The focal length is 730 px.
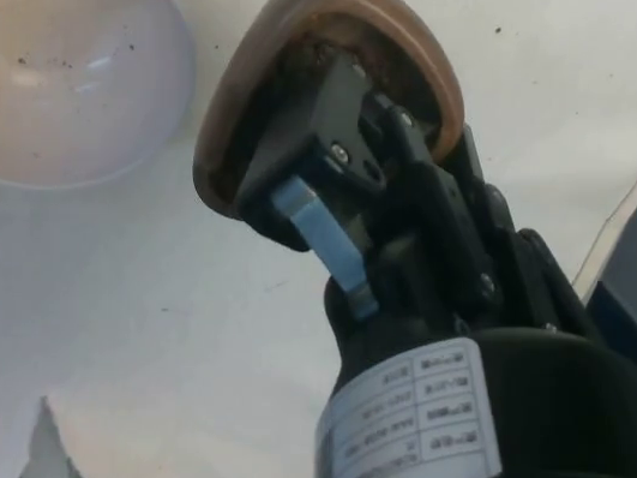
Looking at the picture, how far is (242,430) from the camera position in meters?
0.58

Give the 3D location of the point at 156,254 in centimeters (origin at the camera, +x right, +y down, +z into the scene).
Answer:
(-9.8, 0.9, 44.5)

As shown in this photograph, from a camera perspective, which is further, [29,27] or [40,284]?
[40,284]

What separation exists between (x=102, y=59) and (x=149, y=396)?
26.6cm

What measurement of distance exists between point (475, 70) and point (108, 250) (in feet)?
0.79

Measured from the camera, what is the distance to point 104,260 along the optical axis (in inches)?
17.22

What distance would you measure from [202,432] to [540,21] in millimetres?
382

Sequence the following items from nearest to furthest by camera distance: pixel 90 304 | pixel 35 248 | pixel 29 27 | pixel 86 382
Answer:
pixel 29 27 < pixel 35 248 < pixel 90 304 < pixel 86 382

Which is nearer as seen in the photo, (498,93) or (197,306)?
(498,93)

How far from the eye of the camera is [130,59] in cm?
34.9

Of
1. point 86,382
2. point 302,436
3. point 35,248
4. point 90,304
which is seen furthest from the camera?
point 302,436

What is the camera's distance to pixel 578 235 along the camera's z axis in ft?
1.80

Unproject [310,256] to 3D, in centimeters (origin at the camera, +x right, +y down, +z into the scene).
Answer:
(-0.6, 1.2, 48.5)

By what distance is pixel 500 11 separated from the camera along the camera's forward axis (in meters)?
0.41

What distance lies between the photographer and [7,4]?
1.069 feet

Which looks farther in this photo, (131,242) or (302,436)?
(302,436)

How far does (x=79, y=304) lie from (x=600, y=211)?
1.216 feet

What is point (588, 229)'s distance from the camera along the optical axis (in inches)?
21.62

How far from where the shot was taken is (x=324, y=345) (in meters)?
0.55

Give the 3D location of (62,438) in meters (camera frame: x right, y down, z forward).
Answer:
(-0.180, 0.141, 0.523)

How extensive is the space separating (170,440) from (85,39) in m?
0.33

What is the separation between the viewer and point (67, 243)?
0.42 m

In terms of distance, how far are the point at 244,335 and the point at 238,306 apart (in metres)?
0.03
